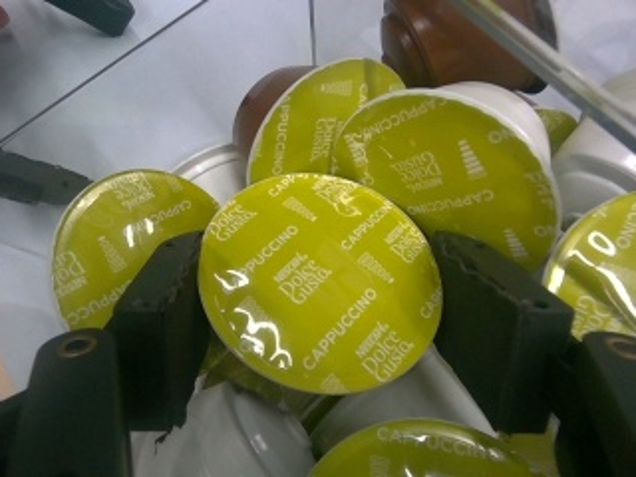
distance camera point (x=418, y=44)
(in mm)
Depth: 119 millimeters.
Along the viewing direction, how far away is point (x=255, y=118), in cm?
That's 11.3 centimeters.
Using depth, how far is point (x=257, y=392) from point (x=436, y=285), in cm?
Best guess: 4.0 centimeters.
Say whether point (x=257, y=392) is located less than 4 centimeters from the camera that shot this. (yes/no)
No.
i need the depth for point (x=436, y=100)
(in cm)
Maybe 9.0 centimeters.
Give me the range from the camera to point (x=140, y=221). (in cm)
It's about 8.5 centimeters away.
